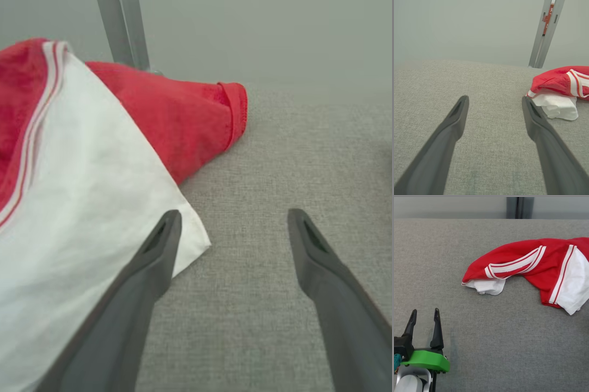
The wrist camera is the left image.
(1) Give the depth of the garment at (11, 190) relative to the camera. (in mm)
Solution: 148 millimetres
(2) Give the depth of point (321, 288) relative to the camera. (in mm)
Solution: 76 millimetres
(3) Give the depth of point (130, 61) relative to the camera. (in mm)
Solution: 568 millimetres
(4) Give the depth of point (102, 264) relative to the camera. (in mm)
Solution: 118 millimetres
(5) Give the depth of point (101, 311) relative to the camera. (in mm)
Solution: 69 millimetres
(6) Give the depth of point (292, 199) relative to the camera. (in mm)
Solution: 171 millimetres
